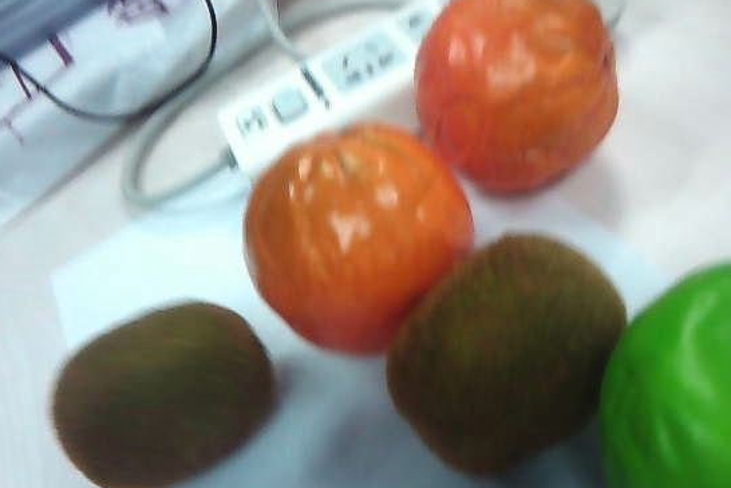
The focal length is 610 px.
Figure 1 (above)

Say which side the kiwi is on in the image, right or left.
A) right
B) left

A

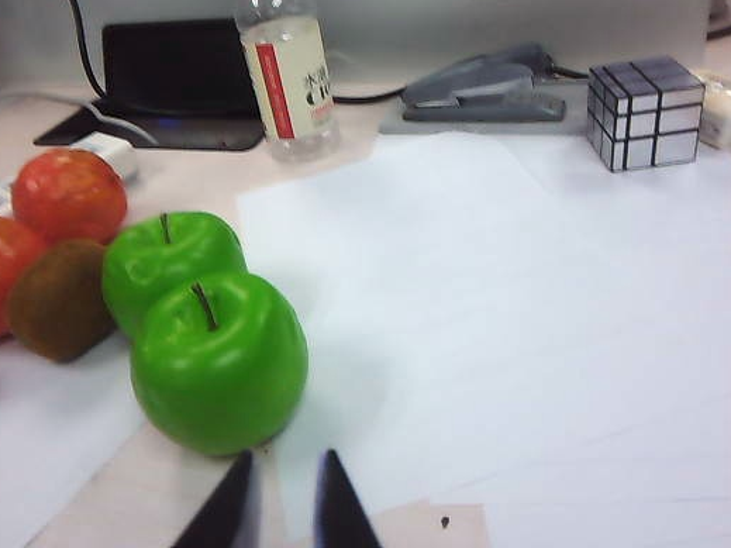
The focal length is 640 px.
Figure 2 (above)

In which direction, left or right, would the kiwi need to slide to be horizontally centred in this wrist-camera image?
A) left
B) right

B

